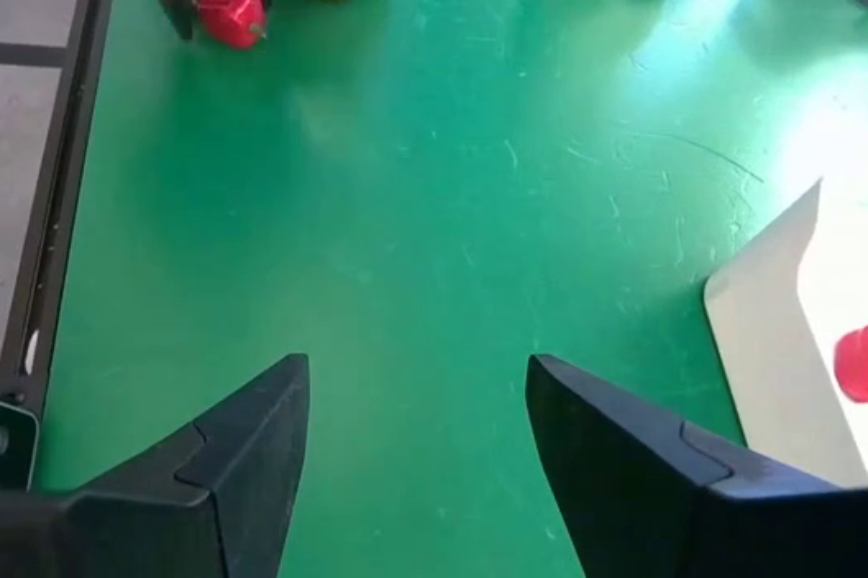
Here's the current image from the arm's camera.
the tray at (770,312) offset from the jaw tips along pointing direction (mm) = 119
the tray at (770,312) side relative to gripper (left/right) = right
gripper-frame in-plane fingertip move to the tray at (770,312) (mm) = right 160, down 32
